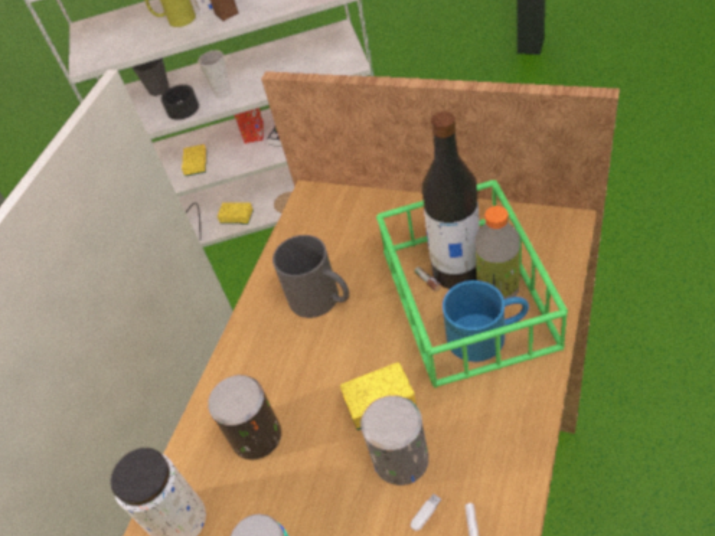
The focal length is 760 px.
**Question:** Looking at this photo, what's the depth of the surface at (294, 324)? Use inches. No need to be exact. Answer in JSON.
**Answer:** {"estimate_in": 46}

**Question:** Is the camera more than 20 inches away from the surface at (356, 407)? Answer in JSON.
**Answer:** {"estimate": true}

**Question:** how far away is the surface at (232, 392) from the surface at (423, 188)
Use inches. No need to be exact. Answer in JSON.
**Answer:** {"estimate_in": 15}

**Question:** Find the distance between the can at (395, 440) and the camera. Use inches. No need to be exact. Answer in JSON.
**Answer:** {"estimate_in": 35}

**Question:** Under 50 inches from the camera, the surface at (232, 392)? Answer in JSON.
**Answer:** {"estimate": true}

